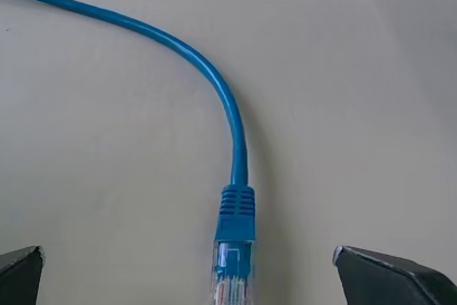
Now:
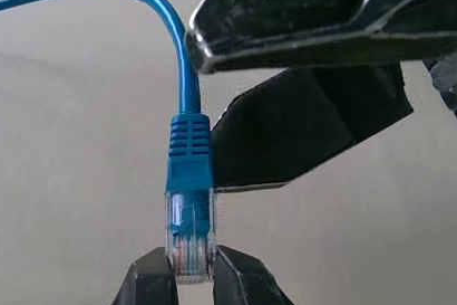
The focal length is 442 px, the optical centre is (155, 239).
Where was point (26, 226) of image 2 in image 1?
[73, 79]
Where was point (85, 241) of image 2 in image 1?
[124, 83]
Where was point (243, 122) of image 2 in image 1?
moved
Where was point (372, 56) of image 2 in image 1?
on the gripper
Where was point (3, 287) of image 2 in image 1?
[71, 120]
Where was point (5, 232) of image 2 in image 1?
[58, 86]
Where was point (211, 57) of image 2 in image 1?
moved
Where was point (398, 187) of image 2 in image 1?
[380, 9]
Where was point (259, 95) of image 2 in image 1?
on the gripper
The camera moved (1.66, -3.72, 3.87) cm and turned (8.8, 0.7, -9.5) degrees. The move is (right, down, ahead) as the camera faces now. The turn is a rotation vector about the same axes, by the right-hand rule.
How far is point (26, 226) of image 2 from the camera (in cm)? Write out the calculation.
Match in image 1: (73, 79)
Lens distortion: small
Without the rotation = (73, 79) rotated by (-8.8, -0.7, 9.5) degrees = (92, 141)
Disparity in y = 141 - 226 = -85 px
Pixels from centre = 141 - 239 = -98 px
Depth = (focal length × move down - pixels from centre × move ahead) / disparity = (442 × (-3.72) - (-98) × 3.87) / (-85) = (-1644.24 - (-379.26)) / (-85) = -1264.98 / (-85) = 14.9 cm
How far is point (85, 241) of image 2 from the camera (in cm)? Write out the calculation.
Match in image 1: (124, 83)
Lens distortion: small
Without the rotation = (124, 83) rotated by (-8.8, -0.7, 9.5) degrees = (140, 152)
Disparity in y = 152 - 241 = -89 px
Pixels from centre = 152 - 239 = -87 px
Depth = (focal length × move down - pixels from centre × move ahead) / disparity = (442 × (-3.72) - (-87) × 3.87) / (-89) = (-1644.24 - (-336.69)) / (-89) = -1307.55 / (-89) = 14.7 cm
